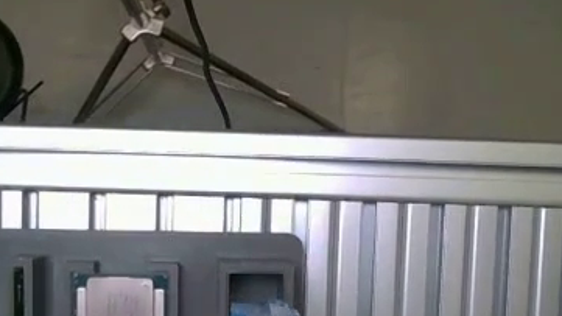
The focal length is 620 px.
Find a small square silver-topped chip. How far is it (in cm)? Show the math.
Location: (119, 302)
Edges: (86, 315), (153, 315)
Apparent span = 153 - 86 = 67 px
True span ~ 3.7 cm
Distance = focal length * true span / apparent span = 620 * 3.7 / 67 = 34.2 cm
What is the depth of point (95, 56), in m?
1.172
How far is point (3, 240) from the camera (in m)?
0.346
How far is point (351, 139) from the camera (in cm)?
35.5
